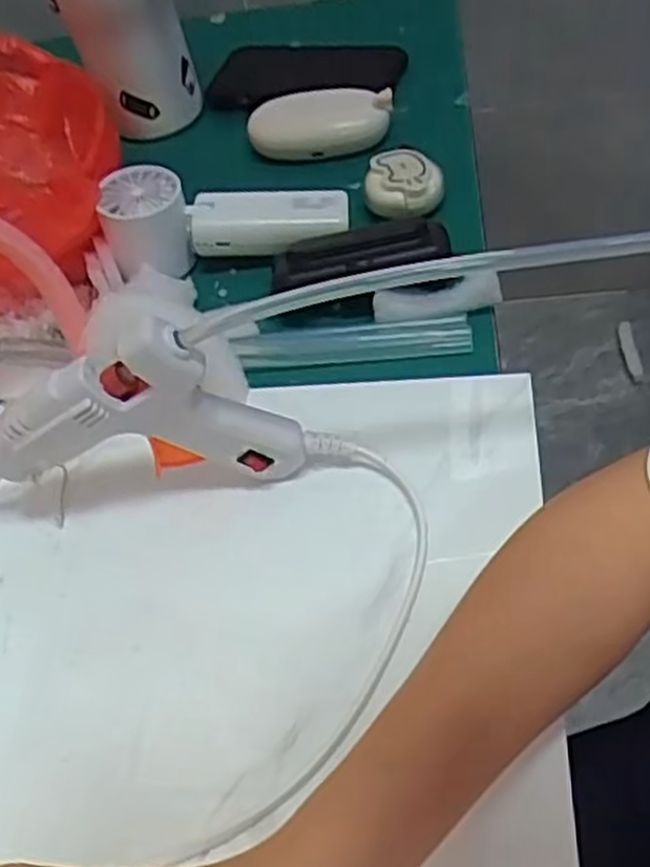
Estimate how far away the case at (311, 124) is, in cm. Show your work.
Edge pixels: (246, 130), (392, 114)
Physical span ≈ 10.6 cm
Span in the image = √((392 − 246)² + (130 − 114)²) = 147 px
Focal length ≈ 810 px
Distance = focal length × physical span ÷ span in the image = 810 × 10.6 ÷ 147 = 58.4 cm
